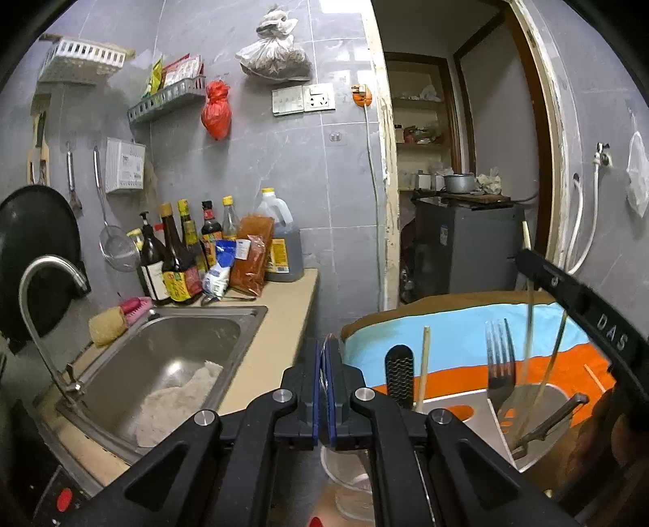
### What is the distance between the camera and the surface at (289, 428) in centimetres?
about 6.7 centimetres

### Is the surface at (268, 461) less than 2.8 centimetres from the camera?
no

### Find the depth of the surface at (151, 286). Give it in centimetres.
about 57.4 centimetres

### How far into the scene is the surface at (251, 211), counting from the camera in centimetres?
about 70.2 centimetres

